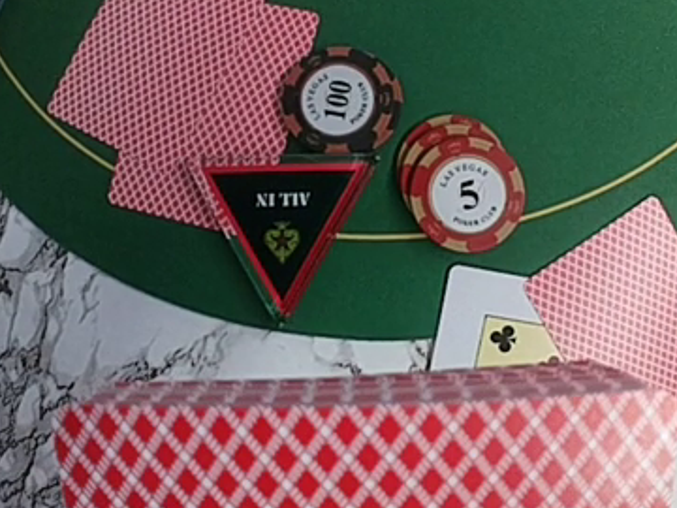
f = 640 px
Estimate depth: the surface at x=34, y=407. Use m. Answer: 0.237 m.
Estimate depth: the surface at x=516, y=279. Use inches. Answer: 8.7 in.
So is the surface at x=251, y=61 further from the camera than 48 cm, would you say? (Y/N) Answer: N.
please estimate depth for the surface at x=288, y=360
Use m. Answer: 0.230 m.
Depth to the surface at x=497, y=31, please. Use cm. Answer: 22.3 cm.
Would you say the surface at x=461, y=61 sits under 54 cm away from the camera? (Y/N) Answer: Y.
